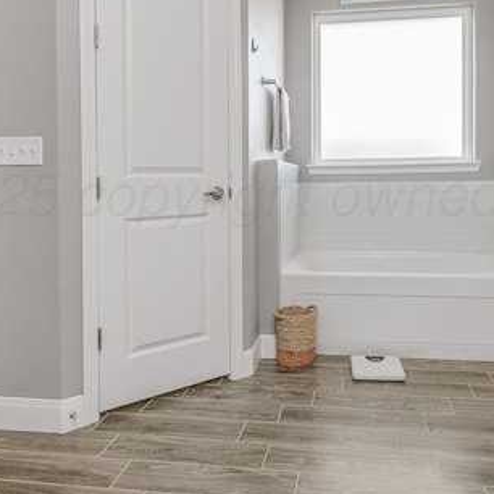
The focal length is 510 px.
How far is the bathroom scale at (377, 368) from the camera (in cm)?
254.3
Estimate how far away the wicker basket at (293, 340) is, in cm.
263.3
